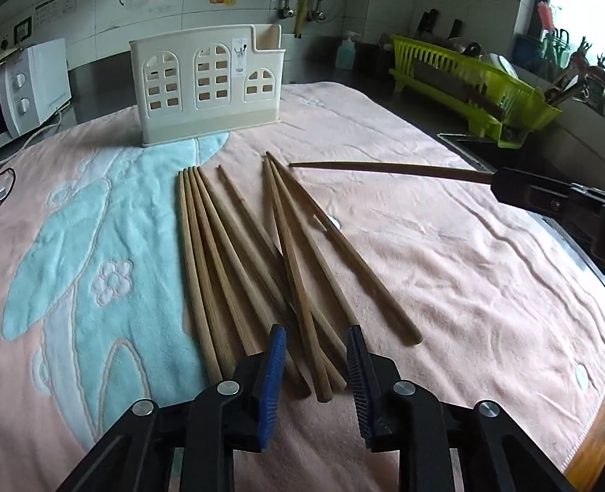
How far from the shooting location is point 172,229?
0.210 metres

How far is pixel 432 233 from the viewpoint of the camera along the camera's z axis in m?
0.233

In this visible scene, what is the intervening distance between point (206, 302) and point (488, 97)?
680 millimetres

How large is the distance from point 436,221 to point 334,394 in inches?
7.40

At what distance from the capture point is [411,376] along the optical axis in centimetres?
14.1

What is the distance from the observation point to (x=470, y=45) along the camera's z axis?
443 mm

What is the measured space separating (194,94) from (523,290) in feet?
1.333

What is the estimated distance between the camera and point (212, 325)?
0.153 m

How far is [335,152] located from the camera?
0.318 meters

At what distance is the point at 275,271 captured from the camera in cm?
18.8

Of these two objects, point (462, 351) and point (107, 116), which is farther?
point (107, 116)

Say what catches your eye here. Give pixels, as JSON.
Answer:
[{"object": "pale blue motif", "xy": [582, 377]}]

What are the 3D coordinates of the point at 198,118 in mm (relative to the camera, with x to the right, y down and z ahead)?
(-133, -162, 319)

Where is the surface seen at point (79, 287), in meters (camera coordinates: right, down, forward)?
(-0.165, 0.027, 0.162)

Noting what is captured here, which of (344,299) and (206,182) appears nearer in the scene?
(344,299)

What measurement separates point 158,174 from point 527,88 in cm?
76.2

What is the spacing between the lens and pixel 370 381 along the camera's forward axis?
80mm
